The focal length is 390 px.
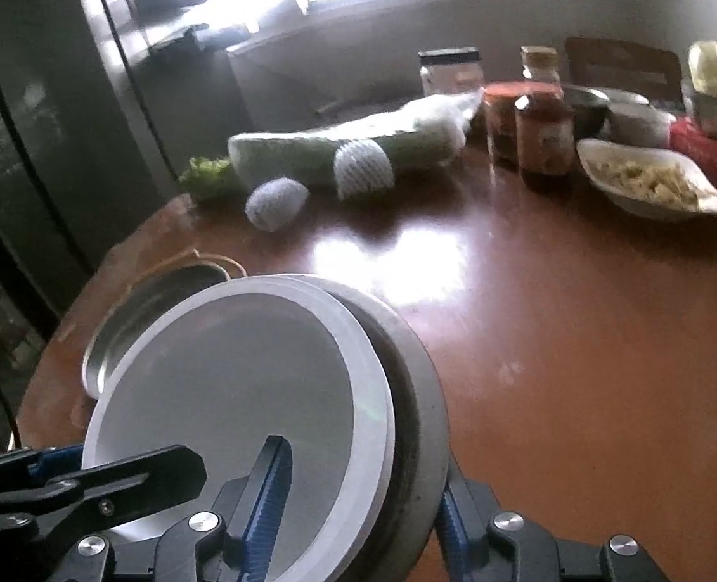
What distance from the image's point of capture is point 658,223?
0.295 meters

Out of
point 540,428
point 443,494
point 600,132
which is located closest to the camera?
point 443,494

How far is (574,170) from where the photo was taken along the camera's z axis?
0.394m

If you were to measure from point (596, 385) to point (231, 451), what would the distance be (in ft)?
0.637

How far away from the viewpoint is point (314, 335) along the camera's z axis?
116 mm

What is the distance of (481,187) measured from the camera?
401mm

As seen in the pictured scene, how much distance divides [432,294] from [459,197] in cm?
15.9

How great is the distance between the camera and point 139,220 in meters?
0.980

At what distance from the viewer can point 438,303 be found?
10.75 inches

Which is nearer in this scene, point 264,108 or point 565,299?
point 565,299

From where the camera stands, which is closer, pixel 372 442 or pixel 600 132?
pixel 372 442

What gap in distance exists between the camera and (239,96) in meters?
1.303

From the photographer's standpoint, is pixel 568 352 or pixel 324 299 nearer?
pixel 324 299

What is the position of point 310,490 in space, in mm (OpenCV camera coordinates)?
(-17, 68, 122)

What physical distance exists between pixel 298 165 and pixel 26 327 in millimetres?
1770

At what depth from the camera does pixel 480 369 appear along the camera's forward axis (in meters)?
0.220

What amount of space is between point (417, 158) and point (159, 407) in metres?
0.376

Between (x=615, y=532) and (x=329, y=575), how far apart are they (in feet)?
0.485

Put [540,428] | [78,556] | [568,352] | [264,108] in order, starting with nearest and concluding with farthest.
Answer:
[78,556]
[540,428]
[568,352]
[264,108]

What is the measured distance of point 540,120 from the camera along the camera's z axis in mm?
331

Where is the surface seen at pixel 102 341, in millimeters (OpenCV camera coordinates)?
(-213, 35, 274)

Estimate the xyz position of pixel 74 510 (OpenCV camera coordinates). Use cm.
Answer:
(-7.5, 5.4, 7.0)

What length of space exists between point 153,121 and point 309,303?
3.435 feet
